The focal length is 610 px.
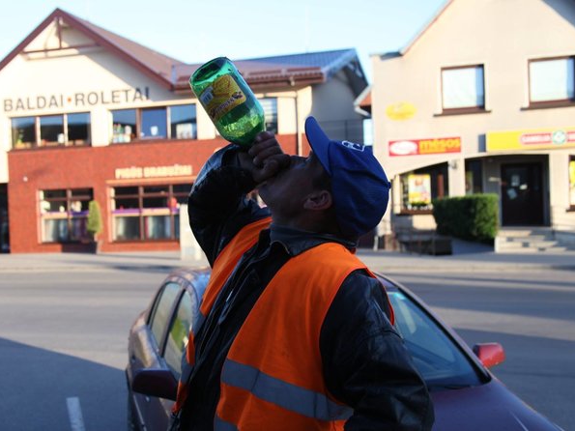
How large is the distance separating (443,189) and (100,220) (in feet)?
43.2

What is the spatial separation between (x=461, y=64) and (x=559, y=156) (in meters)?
4.53

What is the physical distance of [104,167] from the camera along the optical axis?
2459cm

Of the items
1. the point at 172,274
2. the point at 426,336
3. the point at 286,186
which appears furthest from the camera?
the point at 172,274

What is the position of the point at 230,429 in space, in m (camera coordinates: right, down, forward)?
(-0.14, 0.54, 1.55)

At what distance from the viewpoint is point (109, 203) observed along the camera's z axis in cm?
2479

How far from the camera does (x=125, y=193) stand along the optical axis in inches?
980

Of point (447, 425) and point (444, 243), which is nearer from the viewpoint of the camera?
point (447, 425)

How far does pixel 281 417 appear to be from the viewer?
1471mm

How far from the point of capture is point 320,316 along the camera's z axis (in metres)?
1.49

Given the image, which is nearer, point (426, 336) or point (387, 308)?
point (387, 308)

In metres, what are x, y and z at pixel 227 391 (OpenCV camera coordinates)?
(-0.15, 0.45, 1.58)

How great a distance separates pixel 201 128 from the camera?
23.8 m

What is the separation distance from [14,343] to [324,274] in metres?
7.57

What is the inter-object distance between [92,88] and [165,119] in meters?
3.42

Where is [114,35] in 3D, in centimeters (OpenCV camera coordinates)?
(-761, -793, 2685)

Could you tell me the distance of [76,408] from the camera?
5357 mm

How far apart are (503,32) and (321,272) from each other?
2198cm

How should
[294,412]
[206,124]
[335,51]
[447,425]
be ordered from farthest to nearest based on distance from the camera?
[335,51] > [206,124] > [447,425] > [294,412]

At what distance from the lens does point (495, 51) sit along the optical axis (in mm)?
21294

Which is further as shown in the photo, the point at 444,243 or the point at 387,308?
the point at 444,243

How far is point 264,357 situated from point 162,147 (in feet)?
76.6

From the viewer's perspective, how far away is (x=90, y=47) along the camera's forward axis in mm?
25040
